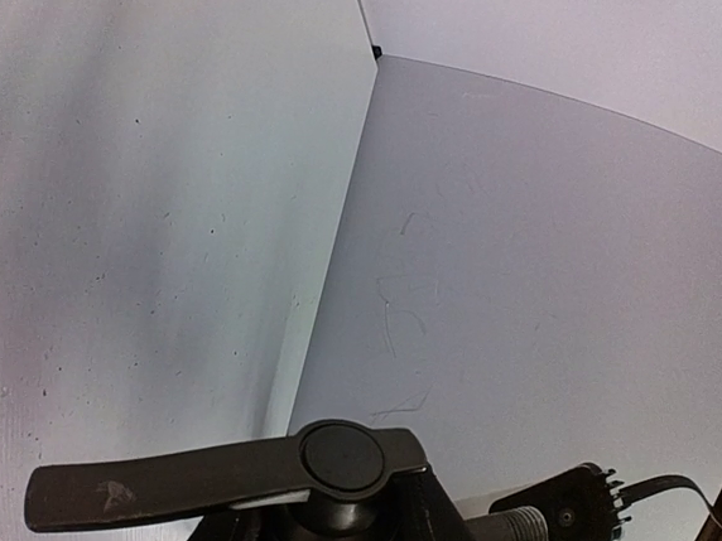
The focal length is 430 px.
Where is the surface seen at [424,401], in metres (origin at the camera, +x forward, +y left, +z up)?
(0.742, -0.115, -0.235)

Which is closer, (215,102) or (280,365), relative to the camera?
(215,102)

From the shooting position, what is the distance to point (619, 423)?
2.262 ft

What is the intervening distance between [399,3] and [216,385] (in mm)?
574

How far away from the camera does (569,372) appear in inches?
27.81

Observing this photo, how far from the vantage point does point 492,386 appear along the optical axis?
0.726 m

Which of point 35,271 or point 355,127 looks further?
point 355,127

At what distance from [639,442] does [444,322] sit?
0.478 meters

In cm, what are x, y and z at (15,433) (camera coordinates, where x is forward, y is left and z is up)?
(14.6, 16.0, -7.9)

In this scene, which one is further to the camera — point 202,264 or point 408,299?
point 408,299

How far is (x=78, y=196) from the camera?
0.541 feet

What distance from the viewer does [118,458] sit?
0.777ft

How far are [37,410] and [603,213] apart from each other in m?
0.825

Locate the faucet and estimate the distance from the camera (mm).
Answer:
[343,460], 73 mm

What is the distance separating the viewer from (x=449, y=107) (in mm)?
732

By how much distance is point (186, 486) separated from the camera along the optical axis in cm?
6.3

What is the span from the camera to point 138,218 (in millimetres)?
215

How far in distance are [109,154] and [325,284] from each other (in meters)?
0.588
